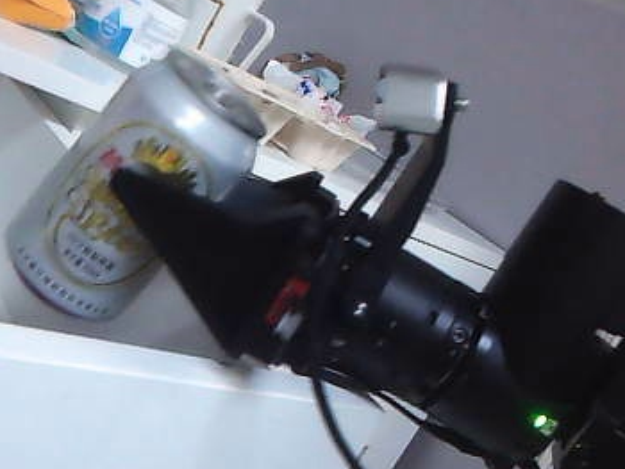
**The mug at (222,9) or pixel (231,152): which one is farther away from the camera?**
the mug at (222,9)

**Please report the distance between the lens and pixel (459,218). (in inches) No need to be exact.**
42 in

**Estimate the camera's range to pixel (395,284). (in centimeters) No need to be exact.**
31 cm

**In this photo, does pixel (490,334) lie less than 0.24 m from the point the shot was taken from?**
no

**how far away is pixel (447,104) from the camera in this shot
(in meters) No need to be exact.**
0.32 m

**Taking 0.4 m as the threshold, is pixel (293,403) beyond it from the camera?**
no

